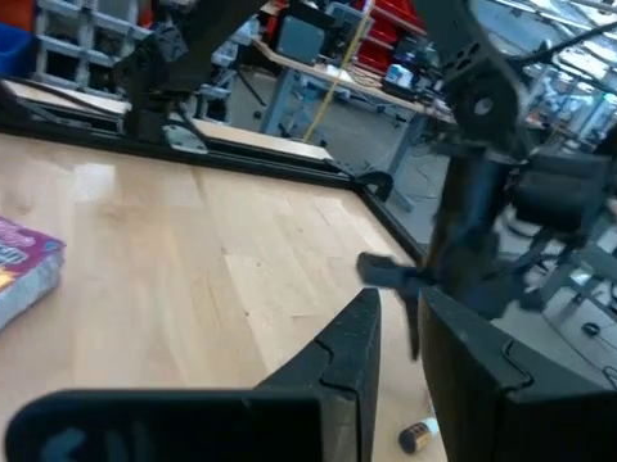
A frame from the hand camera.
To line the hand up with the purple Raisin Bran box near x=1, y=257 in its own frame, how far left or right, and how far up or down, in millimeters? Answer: You'd move 264 mm left and 63 mm down.
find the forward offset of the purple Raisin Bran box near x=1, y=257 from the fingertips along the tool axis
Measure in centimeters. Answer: 17.2 cm along the approach axis.
